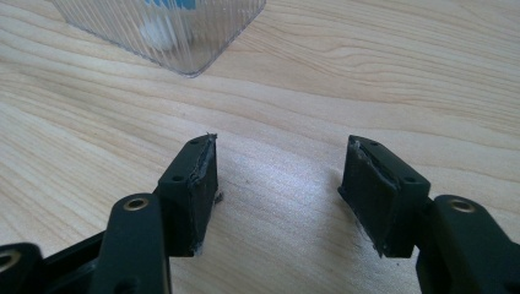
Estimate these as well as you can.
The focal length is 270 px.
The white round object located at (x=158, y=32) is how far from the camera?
about 11.8 cm
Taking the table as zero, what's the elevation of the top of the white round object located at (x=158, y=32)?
about 3.2 cm
